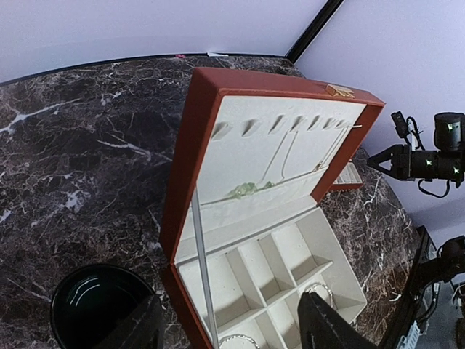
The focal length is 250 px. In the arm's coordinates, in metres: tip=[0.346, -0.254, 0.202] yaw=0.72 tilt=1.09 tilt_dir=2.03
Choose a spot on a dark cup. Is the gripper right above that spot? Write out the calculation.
Dark cup: at (95, 309)
Spot straight below the gripper: (155, 317)
Offset right in the image ≈ -0.065 m
Offset up in the image ≈ -0.001 m
Image right, in the arm's axes = (cos(yaw), sin(yaw)) = (cos(0.72), sin(0.72)) = (0.752, 0.659)
Image up, in the arm's axes = (-sin(yaw), cos(yaw)) = (-0.659, 0.752)
Move = offset right * image right + offset up * image up = -0.065 * (0.752, 0.659) + (-0.001) * (-0.659, 0.752) = (-0.048, -0.044) m
Goal = tip + move = (0.346, -0.254) + (-0.048, -0.044) = (0.298, -0.298) m
Length of the move = sqrt((-0.048)^2 + (-0.044)^2) = 0.065 m
Lined up (within 0.02 m)? 0.065 >= 0.02, so no
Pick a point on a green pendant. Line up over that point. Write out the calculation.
Green pendant: at (251, 190)
Spot straight below the gripper: (155, 317)
Offset right in the image ≈ 0.056 m
Offset up in the image ≈ 0.111 m
Image right, in the arm's axes = (cos(yaw), sin(yaw)) = (cos(0.72), sin(0.72)) = (0.752, 0.659)
Image up, in the arm's axes = (-sin(yaw), cos(yaw)) = (-0.659, 0.752)
Move = offset right * image right + offset up * image up = 0.056 * (0.752, 0.659) + 0.111 * (-0.659, 0.752) = (-0.031, 0.120) m
Goal = tip + move = (0.346, -0.254) + (-0.031, 0.120) = (0.315, -0.134) m
Length of the move = sqrt((-0.031)^2 + 0.120^2) = 0.124 m
Lined up to begin with (within 0.02 m)? 0.124 >= 0.02, so no
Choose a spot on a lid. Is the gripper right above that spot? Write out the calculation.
Lid: at (240, 155)
Spot straight below the gripper: (155, 317)
Offset right in the image ≈ 0.025 m
Offset up in the image ≈ 0.111 m
Image right, in the arm's axes = (cos(yaw), sin(yaw)) = (cos(0.72), sin(0.72)) = (0.752, 0.659)
Image up, in the arm's axes = (-sin(yaw), cos(yaw)) = (-0.659, 0.752)
Move = offset right * image right + offset up * image up = 0.025 * (0.752, 0.659) + 0.111 * (-0.659, 0.752) = (-0.054, 0.100) m
Goal = tip + move = (0.346, -0.254) + (-0.054, 0.100) = (0.292, -0.154) m
Length of the move = sqrt((-0.054)^2 + 0.100^2) = 0.114 m
Lined up (within 0.02 m)? 0.114 >= 0.02, so no
